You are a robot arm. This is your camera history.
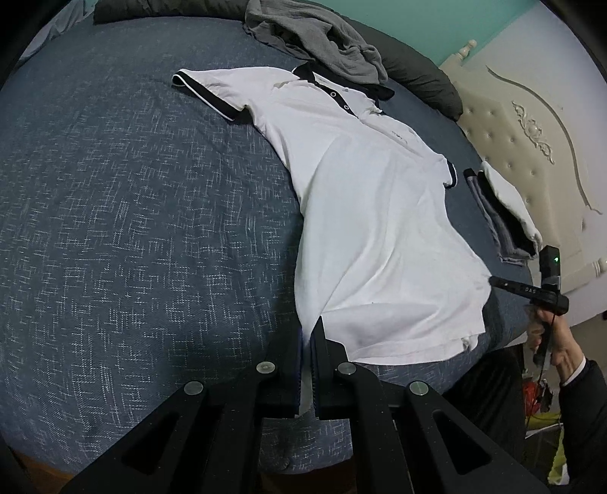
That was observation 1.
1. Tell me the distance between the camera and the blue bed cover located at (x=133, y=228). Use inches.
Approximately 7.0 in
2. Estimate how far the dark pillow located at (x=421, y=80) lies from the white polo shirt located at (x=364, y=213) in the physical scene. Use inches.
Approximately 40.1 in
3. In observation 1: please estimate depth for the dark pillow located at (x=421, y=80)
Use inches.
Approximately 30.0 in
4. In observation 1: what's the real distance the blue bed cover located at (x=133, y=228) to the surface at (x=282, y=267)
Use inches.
Approximately 6.2 in
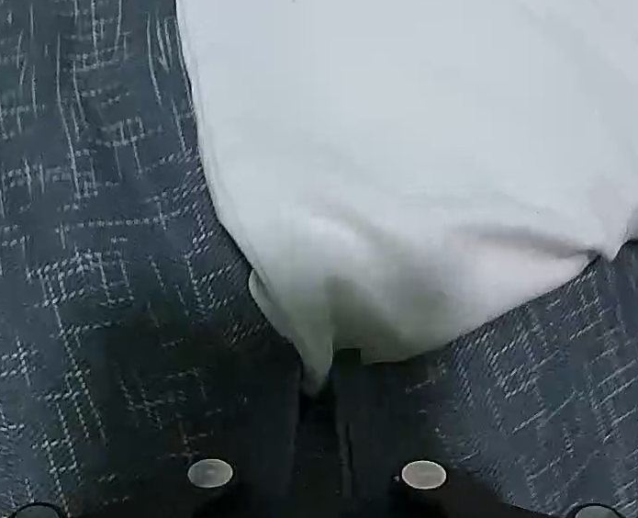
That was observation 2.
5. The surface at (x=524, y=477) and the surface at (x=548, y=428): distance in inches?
Approximately 0.6 in
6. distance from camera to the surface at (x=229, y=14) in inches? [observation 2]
Approximately 5.9 in
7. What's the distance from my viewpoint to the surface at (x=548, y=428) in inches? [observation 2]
Approximately 5.6 in
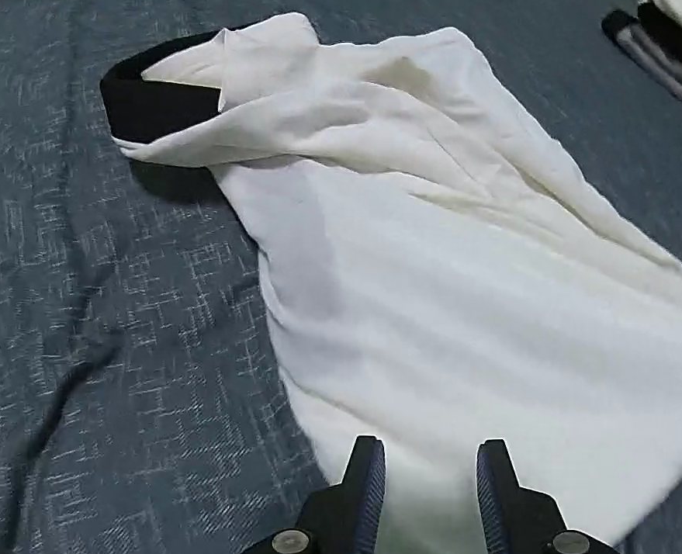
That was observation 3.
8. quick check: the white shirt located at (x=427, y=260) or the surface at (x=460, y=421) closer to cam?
The surface at (x=460, y=421)
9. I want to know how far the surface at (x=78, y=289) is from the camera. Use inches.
Approximately 7.3 in
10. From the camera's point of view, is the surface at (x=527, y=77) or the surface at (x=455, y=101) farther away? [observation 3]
The surface at (x=527, y=77)
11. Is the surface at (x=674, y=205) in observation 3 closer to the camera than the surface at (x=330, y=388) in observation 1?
No
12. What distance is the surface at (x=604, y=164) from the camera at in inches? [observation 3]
Approximately 11.2 in
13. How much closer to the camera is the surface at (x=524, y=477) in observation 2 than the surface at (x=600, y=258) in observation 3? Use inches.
2.3 in
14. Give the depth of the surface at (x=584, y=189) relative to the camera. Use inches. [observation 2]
Approximately 6.4 in
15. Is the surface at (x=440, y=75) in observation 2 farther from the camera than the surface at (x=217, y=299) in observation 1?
No
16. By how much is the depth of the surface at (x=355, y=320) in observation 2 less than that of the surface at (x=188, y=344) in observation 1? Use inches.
1.2 in
